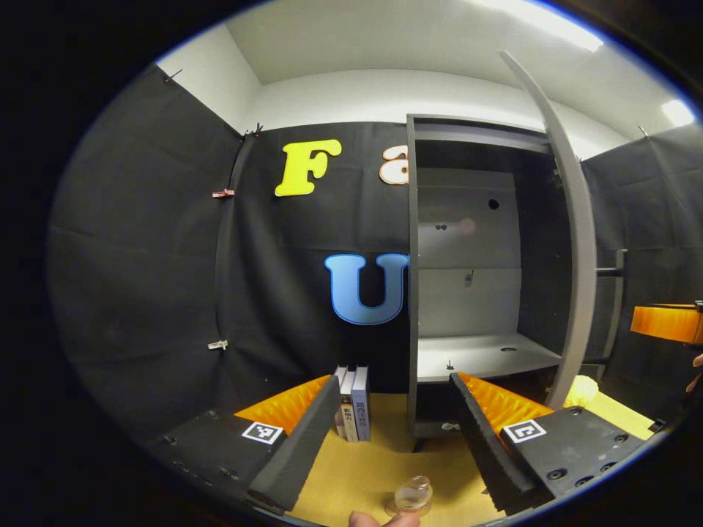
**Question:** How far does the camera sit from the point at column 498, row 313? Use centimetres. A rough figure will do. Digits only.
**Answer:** 62

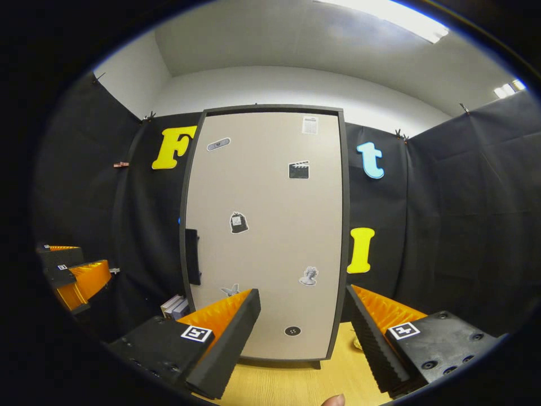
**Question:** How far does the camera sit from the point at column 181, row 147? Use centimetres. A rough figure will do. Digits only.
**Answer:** 73

